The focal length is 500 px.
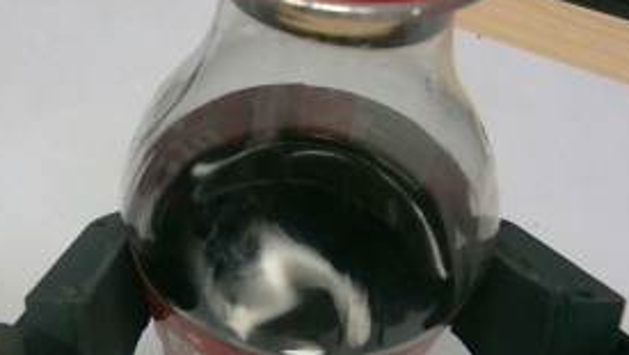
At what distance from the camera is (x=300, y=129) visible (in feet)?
0.218

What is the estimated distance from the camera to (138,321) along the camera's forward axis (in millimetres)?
89

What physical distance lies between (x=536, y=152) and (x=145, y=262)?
21.2 cm

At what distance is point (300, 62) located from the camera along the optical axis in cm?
6.3

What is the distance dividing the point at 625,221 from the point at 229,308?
0.206m

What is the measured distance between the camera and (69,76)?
0.839 feet

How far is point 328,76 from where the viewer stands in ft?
0.209

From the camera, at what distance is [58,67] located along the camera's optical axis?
10.23 inches

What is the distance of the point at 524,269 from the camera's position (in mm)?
85

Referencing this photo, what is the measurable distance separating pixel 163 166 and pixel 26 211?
0.526ft

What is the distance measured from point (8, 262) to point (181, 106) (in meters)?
0.155

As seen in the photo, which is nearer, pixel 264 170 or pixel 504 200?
pixel 264 170

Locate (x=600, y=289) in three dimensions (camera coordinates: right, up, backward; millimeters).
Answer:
(41, -17, -77)

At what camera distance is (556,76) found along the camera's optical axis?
11.09 inches

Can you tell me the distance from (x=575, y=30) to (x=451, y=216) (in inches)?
11.43

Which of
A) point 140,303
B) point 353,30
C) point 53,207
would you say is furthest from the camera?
point 53,207

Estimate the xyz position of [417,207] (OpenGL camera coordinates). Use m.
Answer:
(0.014, -0.004, -0.069)

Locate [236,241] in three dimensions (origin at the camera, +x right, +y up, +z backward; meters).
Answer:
(-0.011, -0.009, -0.068)

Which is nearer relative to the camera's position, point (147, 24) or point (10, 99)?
point (10, 99)

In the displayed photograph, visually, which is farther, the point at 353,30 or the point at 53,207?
the point at 53,207

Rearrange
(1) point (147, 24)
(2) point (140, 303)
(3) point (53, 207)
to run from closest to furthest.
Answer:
(2) point (140, 303), (3) point (53, 207), (1) point (147, 24)

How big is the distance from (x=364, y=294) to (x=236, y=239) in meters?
0.019

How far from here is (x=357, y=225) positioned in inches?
2.67
